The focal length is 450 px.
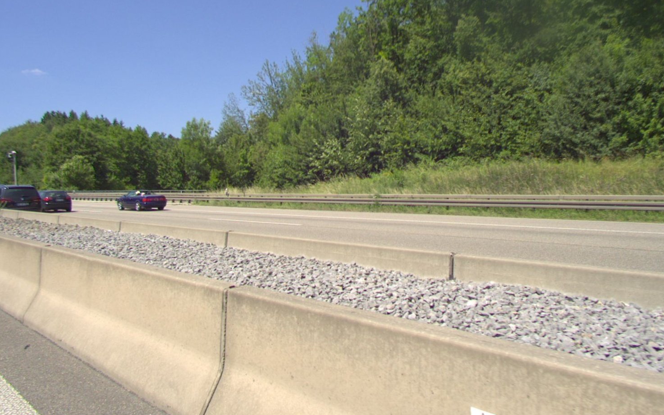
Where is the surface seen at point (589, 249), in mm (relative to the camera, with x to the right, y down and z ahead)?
(5367, 840, 9550)

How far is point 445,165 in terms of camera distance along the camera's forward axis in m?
30.0

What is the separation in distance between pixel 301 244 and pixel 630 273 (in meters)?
6.70

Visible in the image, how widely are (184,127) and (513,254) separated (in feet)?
156

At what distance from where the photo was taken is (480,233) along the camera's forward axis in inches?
511

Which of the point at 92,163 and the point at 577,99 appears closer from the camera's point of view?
the point at 577,99

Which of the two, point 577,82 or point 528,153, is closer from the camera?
point 577,82

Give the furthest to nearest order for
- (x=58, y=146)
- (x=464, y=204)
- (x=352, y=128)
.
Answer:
(x=58, y=146) > (x=352, y=128) > (x=464, y=204)

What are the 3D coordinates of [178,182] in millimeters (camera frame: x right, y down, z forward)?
(-17269, -2781, 50386)

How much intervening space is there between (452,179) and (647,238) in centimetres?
1416

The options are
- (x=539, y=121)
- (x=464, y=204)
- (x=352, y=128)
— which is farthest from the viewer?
(x=352, y=128)

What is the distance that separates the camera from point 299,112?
4124 centimetres

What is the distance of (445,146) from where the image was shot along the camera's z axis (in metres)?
30.2

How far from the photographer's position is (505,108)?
2757cm

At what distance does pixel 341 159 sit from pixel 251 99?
2766 cm

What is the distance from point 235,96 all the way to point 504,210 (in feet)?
191

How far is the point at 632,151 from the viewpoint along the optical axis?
2302cm

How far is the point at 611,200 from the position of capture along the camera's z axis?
19.1 m

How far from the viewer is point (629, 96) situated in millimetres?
23876

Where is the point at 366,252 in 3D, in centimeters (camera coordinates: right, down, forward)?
(75, 93, 981)

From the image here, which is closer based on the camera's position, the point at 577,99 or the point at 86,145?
the point at 577,99

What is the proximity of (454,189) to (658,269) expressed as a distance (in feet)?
56.8

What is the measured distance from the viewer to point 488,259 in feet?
28.2
